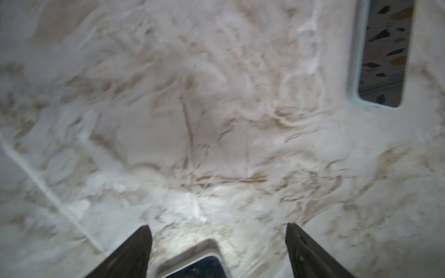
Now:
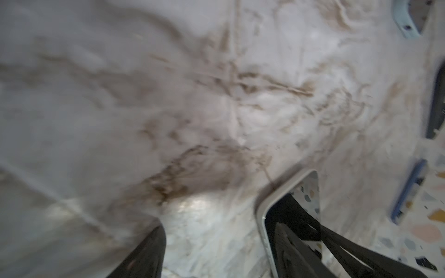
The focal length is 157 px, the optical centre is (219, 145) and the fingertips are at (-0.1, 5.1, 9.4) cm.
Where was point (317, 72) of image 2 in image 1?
[266, 164]
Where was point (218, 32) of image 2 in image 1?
[181, 161]
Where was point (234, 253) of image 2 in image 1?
out of view
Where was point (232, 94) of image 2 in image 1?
[193, 191]
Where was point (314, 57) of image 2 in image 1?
[260, 155]
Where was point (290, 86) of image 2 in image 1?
[241, 178]
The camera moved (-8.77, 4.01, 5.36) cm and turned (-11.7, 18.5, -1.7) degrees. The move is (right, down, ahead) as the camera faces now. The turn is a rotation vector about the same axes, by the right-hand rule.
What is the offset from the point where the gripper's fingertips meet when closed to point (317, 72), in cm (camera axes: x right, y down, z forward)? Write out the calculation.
In image 1: (266, 164)
Lens distortion: small
With the camera's turn undone = (266, 164) rotated by (11.7, -18.5, 1.7) degrees = (214, 132)
Disparity in x = 214 - 317 = -103 px
Pixels from centre = 214 - 219 = -5 px
Depth = (focal length * move right - pixels from centre * move ahead) / disparity = (157 * (-8.77) - (-5) * 5.36) / (-103) = (-1376.89 - (-26.8)) / (-103) = -1350.09 / (-103) = 13.1 cm
Right of the camera ~ 8.2 cm
Down from the camera ~ -5.8 cm
From the fingertips = (right, down, depth) - fingertips = (8.2, -5.8, 13.1) - (-0.1, 5.1, 9.4) = (8.3, -10.9, 3.7) cm
If I closed now, would that point be between the fingertips? no
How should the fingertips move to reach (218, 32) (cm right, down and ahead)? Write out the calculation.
In image 1: (181, 161)
Lens distortion: small
With the camera's turn undone = (181, 161) rotated by (11.7, -18.5, 1.7) degrees = (120, 126)
Disparity in x = 120 - 218 = -98 px
Pixels from centre = 120 - 219 = -99 px
Depth = (focal length * move right - pixels from centre * move ahead) / disparity = (157 * (-8.77) - (-99) * 5.36) / (-98) = (-1376.89 - (-530.64)) / (-98) = -846.25 / (-98) = 8.6 cm
Right of the camera ~ 0.0 cm
Down from the camera ~ -5.9 cm
From the fingertips = (right, down, depth) - fingertips = (0.0, -5.9, 8.6) - (-0.1, 5.1, 9.4) = (0.1, -11.0, -0.8) cm
If I closed now, would that point be between the fingertips? no
